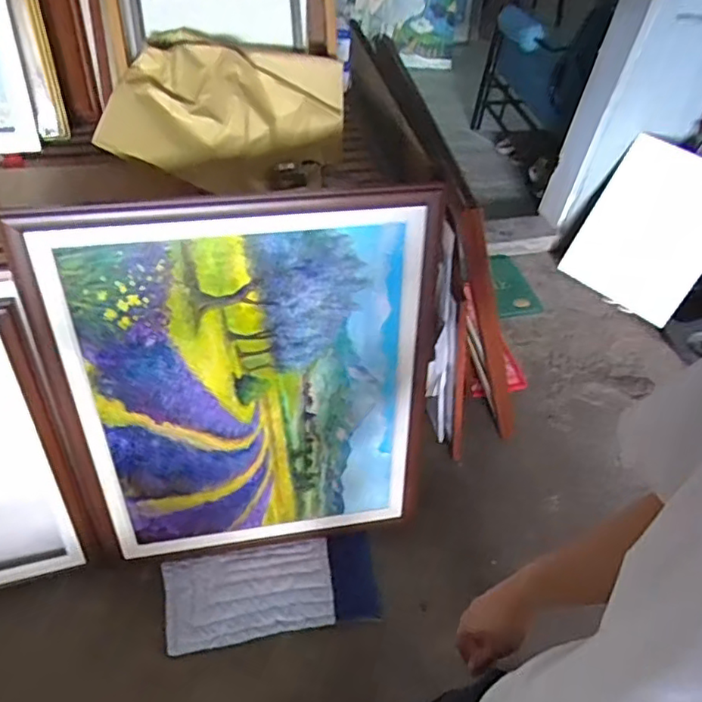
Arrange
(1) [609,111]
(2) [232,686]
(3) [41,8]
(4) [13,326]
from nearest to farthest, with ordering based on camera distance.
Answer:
1. (4) [13,326]
2. (3) [41,8]
3. (2) [232,686]
4. (1) [609,111]

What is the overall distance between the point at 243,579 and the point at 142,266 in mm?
787

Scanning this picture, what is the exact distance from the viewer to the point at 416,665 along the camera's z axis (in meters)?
1.32

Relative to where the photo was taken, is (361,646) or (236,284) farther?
(361,646)

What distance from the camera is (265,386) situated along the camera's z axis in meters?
1.21

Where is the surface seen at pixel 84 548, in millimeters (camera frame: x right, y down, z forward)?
(-597, 442, 1352)

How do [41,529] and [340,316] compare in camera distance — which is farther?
[41,529]

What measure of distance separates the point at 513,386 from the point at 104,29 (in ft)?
4.65

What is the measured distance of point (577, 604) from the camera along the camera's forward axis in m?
0.60

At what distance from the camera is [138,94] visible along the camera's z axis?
111.5 centimetres

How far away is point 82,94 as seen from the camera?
1.25 m

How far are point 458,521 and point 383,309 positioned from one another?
26.57 inches

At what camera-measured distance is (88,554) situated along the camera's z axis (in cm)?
135.6

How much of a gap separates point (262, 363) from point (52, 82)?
69.1 centimetres

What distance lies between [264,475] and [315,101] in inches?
31.66

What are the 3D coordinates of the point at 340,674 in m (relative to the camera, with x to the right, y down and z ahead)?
(-0.023, 0.723, 1.349)

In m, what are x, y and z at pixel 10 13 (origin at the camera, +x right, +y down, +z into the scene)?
(-0.630, -0.625, 1.116)

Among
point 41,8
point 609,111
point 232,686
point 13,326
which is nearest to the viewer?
point 13,326

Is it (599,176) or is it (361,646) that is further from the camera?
(599,176)

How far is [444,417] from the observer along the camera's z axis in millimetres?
1627

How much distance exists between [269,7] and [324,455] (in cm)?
96.1

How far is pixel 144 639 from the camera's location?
1.31 m

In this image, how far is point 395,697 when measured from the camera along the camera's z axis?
1.27 meters
